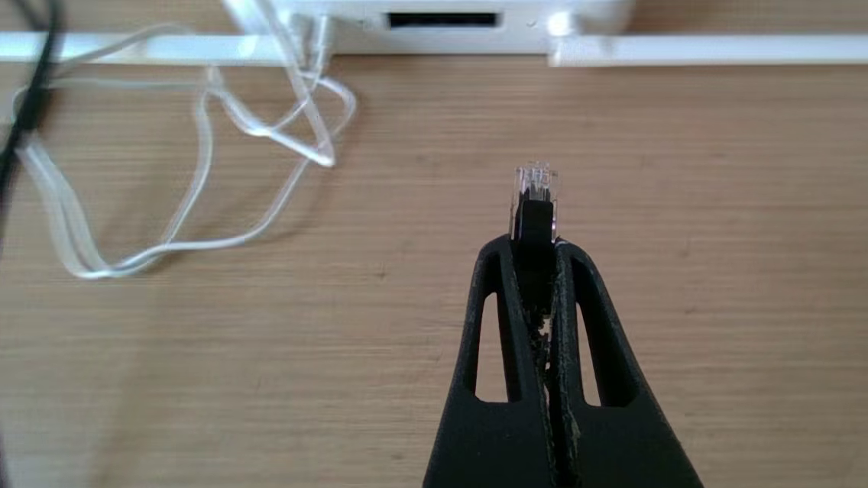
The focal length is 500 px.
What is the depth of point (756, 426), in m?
0.194
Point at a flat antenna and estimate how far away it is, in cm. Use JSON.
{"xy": [727, 46], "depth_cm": 24.8}
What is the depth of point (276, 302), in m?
0.223
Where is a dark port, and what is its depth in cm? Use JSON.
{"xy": [444, 19], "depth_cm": 24.3}
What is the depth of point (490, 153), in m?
0.247
